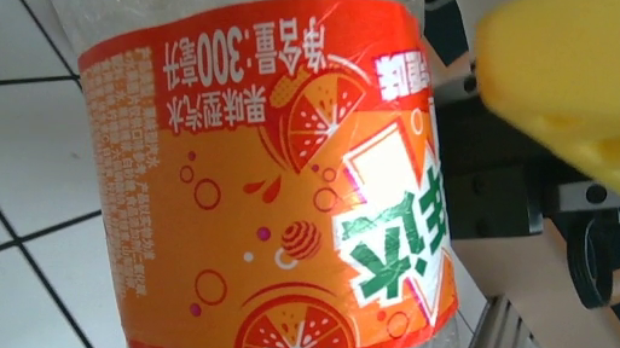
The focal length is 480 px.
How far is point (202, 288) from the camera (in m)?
0.068
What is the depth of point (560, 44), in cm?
7.2
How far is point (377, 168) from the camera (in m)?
0.068
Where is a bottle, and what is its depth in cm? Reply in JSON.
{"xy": [258, 90], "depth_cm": 6.4}
